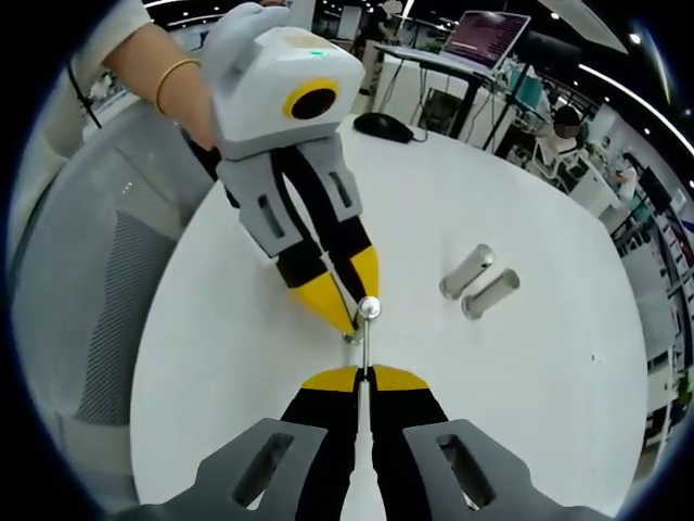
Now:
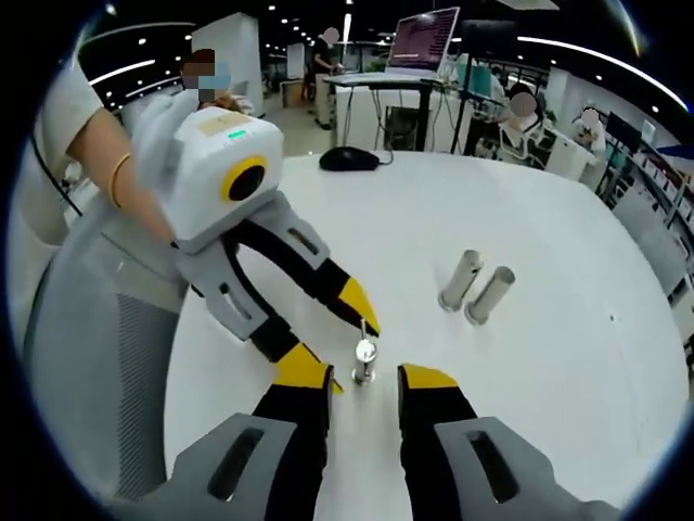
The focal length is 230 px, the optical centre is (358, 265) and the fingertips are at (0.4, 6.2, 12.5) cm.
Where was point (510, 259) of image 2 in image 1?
[518, 265]
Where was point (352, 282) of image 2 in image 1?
[371, 251]
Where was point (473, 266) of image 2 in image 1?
[483, 261]
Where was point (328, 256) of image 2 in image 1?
[357, 214]
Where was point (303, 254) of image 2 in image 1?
[334, 202]
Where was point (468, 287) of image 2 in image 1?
[473, 280]
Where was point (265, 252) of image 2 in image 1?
[298, 187]
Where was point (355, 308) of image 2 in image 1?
[361, 278]
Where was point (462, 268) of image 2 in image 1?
[471, 260]
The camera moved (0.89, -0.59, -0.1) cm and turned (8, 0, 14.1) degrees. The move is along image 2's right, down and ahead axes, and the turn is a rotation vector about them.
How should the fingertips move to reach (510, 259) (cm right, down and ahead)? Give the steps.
Match in image 1: (518, 265)
Lens distortion: too large to triangulate
Depth by eye ≈ 25.7 cm
Right of the camera ≈ 20.1 cm
Down from the camera ≈ -0.7 cm
From the fingertips = (right, down, depth) - fingertips = (20.1, -0.7, 25.7) - (0.4, 6.2, 12.5) = (19.7, -6.9, 13.2) cm
Is that point where the fingertips would close? no
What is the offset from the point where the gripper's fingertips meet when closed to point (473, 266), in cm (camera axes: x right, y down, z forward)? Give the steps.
Match in image 1: (483, 261)
Lens distortion: too large to triangulate
Depth by eye ≈ 16.5 cm
Right of the camera ≈ 9.0 cm
Down from the camera ≈ 0.1 cm
From the fingertips = (right, down, depth) - fingertips = (9.0, 0.1, 16.5) - (0.4, 6.2, 12.5) = (8.6, -6.1, 4.0) cm
Is that point where the fingertips would close? no
